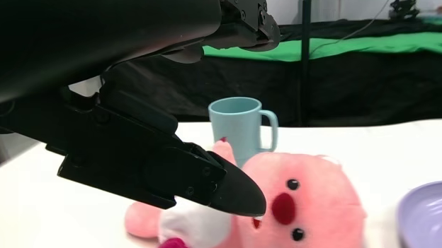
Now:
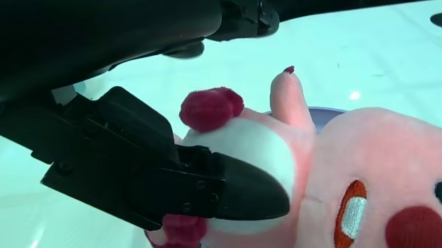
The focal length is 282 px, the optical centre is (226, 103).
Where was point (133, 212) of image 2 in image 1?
on the gripper
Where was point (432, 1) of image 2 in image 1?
out of view
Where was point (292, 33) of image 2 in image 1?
[423, 131]
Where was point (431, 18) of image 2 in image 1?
out of view
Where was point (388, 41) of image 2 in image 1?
out of view
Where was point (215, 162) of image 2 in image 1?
on the gripper
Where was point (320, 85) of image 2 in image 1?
out of view
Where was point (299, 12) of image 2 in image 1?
[404, 119]
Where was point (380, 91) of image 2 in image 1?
out of view
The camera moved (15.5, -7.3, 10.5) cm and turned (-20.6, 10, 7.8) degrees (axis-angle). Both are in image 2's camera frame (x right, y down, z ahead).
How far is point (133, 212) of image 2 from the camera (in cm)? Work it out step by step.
Match in image 1: it moves with the camera, so can't triangulate
Depth ≈ 8.8 cm
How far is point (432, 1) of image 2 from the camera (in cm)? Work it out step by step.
Match in image 1: out of view, so can't triangulate
Depth ≈ 46.6 cm
